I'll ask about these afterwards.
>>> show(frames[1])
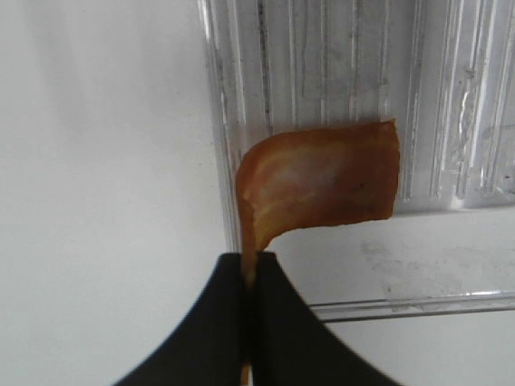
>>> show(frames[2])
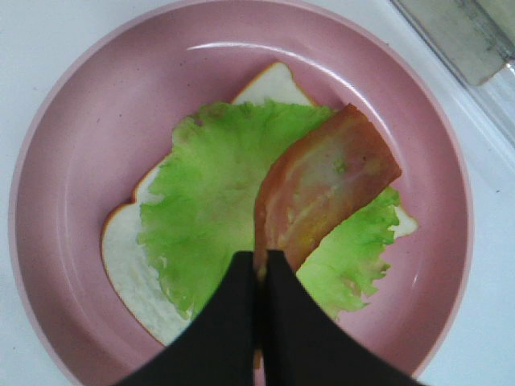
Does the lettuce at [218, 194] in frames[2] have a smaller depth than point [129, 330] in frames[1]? Yes.
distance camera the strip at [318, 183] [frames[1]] 18.0 centimetres.
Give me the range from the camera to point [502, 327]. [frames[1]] 22.6 centimetres.
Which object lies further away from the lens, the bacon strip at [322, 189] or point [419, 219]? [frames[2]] Point [419, 219].
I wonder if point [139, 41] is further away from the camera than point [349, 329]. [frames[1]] No.
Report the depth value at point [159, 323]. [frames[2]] 18.3 centimetres.
